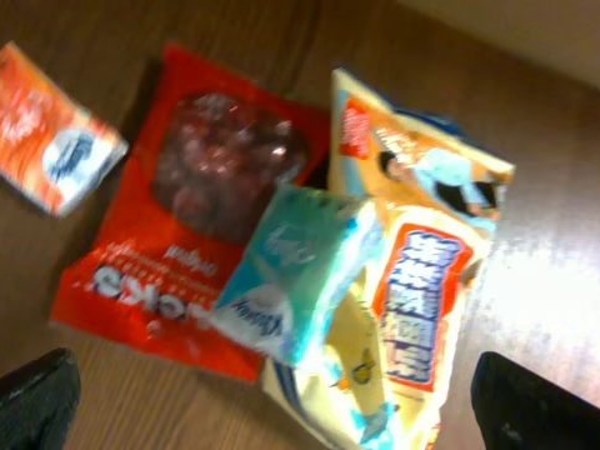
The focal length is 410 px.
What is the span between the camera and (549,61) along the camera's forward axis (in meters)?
0.295

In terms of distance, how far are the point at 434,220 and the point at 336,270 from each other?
72 millimetres

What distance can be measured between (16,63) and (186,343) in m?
0.178

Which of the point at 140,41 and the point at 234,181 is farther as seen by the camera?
the point at 140,41

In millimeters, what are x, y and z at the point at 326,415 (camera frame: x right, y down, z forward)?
(12, 88, 189)

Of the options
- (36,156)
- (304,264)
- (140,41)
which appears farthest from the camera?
(140,41)

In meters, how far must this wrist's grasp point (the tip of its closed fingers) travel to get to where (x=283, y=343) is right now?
0.074

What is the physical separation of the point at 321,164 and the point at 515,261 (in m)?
0.155

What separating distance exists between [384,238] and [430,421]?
9.3cm

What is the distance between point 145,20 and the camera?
24.1cm

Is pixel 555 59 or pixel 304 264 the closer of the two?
pixel 304 264

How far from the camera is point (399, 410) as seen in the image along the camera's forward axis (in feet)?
0.654

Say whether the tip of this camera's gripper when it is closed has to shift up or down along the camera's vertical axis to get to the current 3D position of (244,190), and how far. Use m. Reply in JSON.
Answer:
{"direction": "up", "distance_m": 0.053}

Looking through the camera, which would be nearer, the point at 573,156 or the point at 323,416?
the point at 323,416

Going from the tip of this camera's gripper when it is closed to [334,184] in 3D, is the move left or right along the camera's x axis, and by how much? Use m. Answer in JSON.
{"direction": "right", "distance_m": 0.023}

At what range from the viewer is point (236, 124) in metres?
0.217

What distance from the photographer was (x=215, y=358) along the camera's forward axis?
213 millimetres

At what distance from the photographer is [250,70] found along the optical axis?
25.2 cm

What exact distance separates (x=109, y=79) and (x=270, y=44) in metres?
0.101

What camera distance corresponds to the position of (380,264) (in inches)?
8.35

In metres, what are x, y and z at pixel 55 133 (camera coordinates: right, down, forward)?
(-0.129, -0.049, 0.205)

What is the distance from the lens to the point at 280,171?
21.9 centimetres

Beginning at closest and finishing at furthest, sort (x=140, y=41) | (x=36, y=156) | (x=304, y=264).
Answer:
(x=304, y=264)
(x=36, y=156)
(x=140, y=41)

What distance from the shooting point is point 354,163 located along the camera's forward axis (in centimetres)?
20.4

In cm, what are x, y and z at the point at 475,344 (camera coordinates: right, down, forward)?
(11.3, 7.7, 27.0)

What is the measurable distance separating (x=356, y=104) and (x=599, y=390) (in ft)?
0.843

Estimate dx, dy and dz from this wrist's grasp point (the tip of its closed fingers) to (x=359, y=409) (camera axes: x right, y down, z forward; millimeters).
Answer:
(35, 54, 101)
